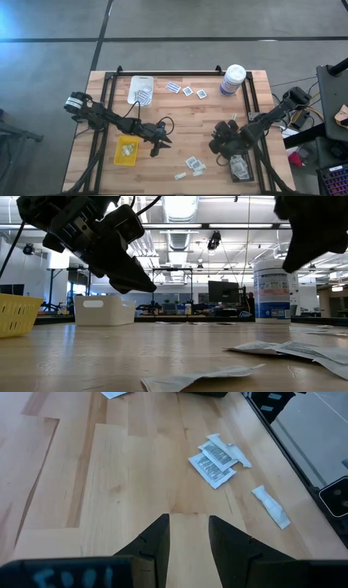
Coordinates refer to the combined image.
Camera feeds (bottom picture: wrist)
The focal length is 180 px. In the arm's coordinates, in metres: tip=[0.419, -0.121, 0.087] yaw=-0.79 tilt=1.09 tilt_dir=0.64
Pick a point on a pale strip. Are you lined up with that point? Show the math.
Pale strip: at (270, 505)
Where the gripper would land if it went straight down: (166, 561)
Gap right in the picture ≈ 0.137 m
Gap up in the picture ≈ 0.083 m
Picture right, in the arm's axes = (cos(yaw), sin(yaw)) = (cos(-0.79), sin(-0.79)) = (0.704, -0.710)
Picture up, in the arm's axes = (-sin(yaw), cos(yaw)) = (0.710, 0.704)
Move = gap right · picture right + gap up · picture up = 0.137 · (0.704, -0.710) + 0.083 · (0.710, 0.704) = (0.155, -0.039) m
Target = tip + move = (0.419, -0.121) + (0.155, -0.039) = (0.574, -0.160) m
Distance to move = √(0.155² + (-0.039)²) = 0.160 m
Lined up (within 0.02 m)? 0.160 ≥ 0.02, so no
